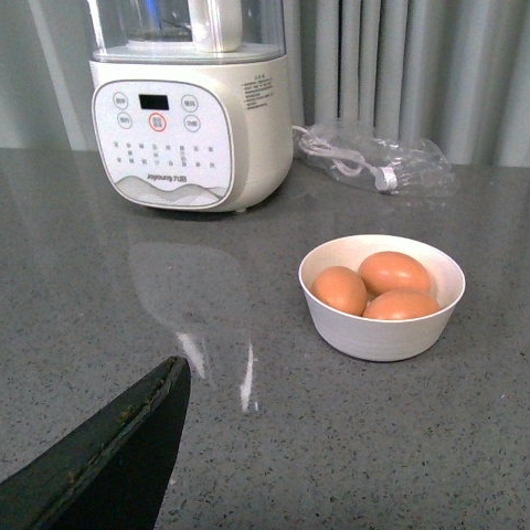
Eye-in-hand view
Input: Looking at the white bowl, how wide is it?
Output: around 10.6 centimetres
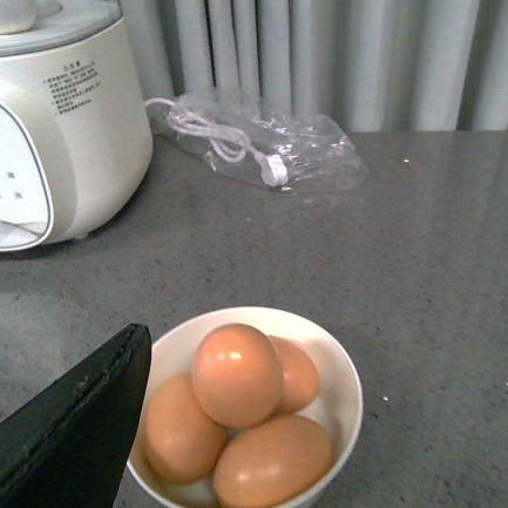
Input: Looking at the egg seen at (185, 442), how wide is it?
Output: around 3.2 centimetres
